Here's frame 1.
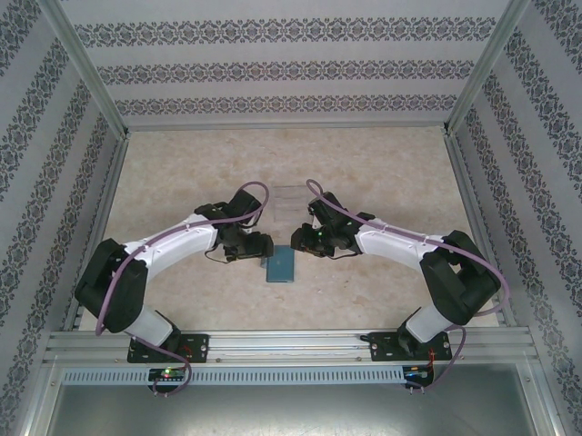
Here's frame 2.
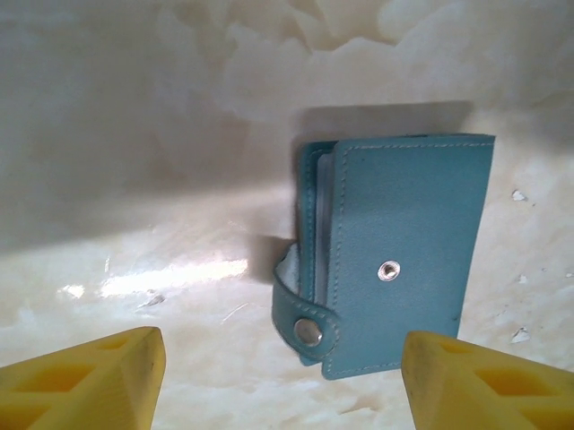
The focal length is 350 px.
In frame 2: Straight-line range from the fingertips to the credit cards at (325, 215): 5.5 cm.
